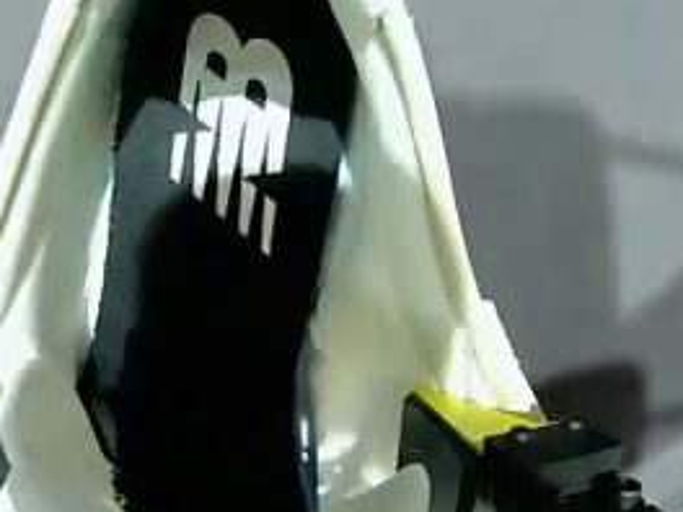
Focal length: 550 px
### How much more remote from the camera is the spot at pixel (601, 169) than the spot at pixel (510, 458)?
The spot at pixel (601, 169) is 0.136 m farther back.

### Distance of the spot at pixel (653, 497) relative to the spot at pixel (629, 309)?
Somewhere around 0.118 m.

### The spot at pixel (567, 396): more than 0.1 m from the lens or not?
yes

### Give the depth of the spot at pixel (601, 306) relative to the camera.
Somewhere near 0.220 m.

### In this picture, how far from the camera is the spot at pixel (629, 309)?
0.224 m, roughly.

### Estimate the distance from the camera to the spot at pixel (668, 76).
Around 0.218 m.

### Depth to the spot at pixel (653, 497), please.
It's about 0.244 m away.

